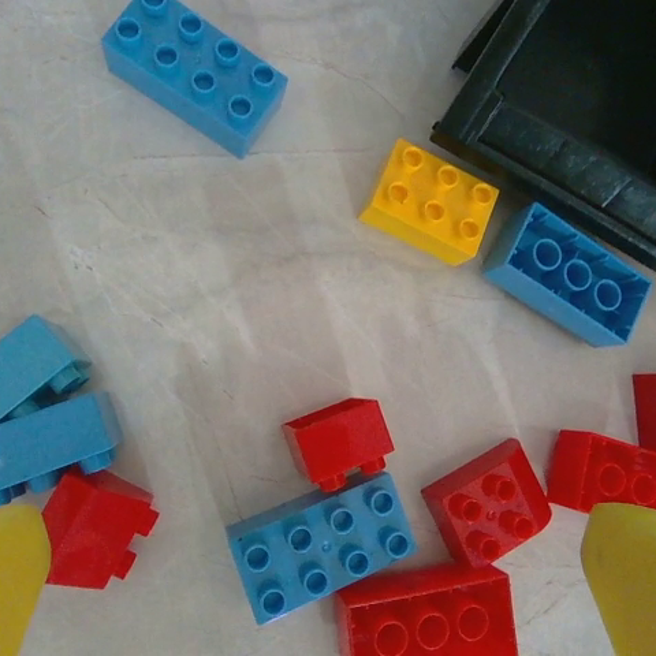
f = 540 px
Could you work out the full three-part move from my fingertips to the yellow brick seen at <429, 204>?
(A) right 0.05 meters, down 0.02 meters, forward 0.14 meters (B) right 0.05 meters, up 0.02 meters, forward 0.14 meters (C) left 0.05 meters, up 0.02 meters, forward 0.14 meters (D) left 0.05 meters, down 0.02 meters, forward 0.14 meters
B
Could you work out the full three-part move from my fingertips to the light blue brick seen at <161, 48>?
(A) left 0.05 meters, down 0.08 meters, forward 0.15 meters (B) right 0.05 meters, up 0.08 meters, forward 0.15 meters (C) right 0.05 meters, down 0.08 meters, forward 0.15 meters (D) left 0.05 meters, up 0.08 meters, forward 0.15 meters
D
